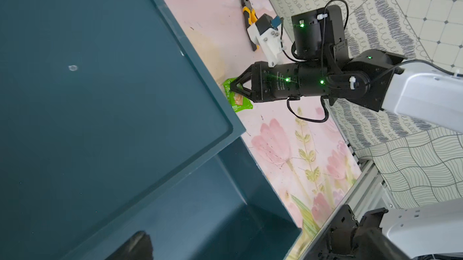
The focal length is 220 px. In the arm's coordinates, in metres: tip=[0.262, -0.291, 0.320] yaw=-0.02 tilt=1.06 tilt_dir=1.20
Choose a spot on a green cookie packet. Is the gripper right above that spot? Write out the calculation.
Green cookie packet: pixel (245, 104)
Going straight down, the gripper lands at: (174, 244)
Offset right in the image ≈ 0.135 m
Offset up in the image ≈ 0.251 m
Image right, in the arm's axes = (cos(yaw), sin(yaw)) = (cos(-0.02), sin(-0.02)) = (1.000, -0.020)
Image up, in the arm's axes = (-sin(yaw), cos(yaw)) = (0.020, 1.000)
Move = offset right * image right + offset up * image up = 0.135 * (1.000, -0.020) + 0.251 * (0.020, 1.000) = (0.140, 0.248) m
Goal = tip + move = (0.262, -0.291) + (0.140, 0.248) = (0.402, -0.043) m
Distance to move = sqrt(0.140^2 + 0.248^2) = 0.285 m
Lined up (within 0.02 m)? 0.285 >= 0.02, so no
